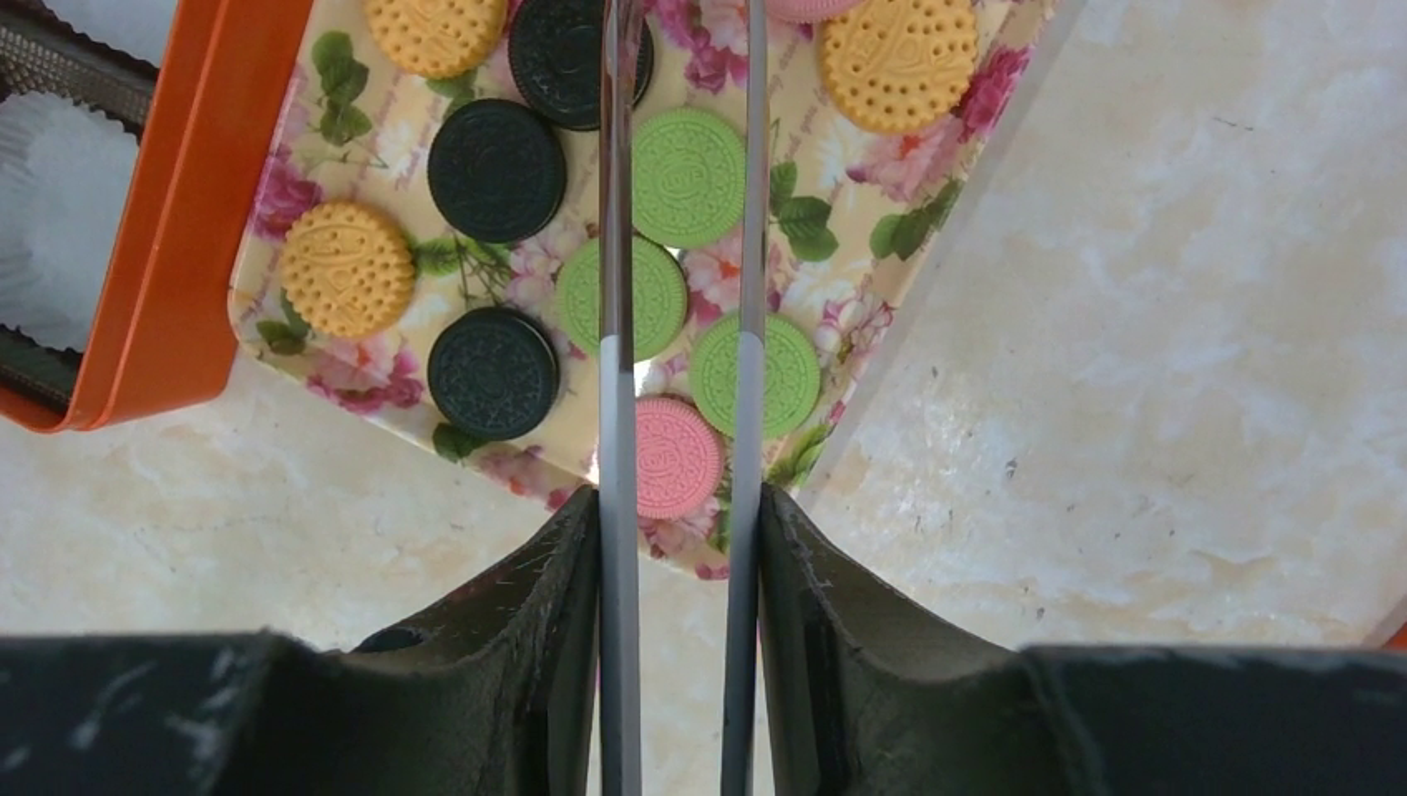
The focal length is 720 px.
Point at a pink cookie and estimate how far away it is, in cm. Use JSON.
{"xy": [676, 440], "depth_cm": 25.3}
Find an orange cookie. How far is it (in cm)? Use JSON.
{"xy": [901, 42], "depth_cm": 21.6}
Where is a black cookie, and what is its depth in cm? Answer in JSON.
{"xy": [495, 166], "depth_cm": 23.4}
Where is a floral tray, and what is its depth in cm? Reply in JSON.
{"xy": [866, 186], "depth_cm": 23.6}
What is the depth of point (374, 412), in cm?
25.9
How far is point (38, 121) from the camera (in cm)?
25.0
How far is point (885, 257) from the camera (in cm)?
23.8
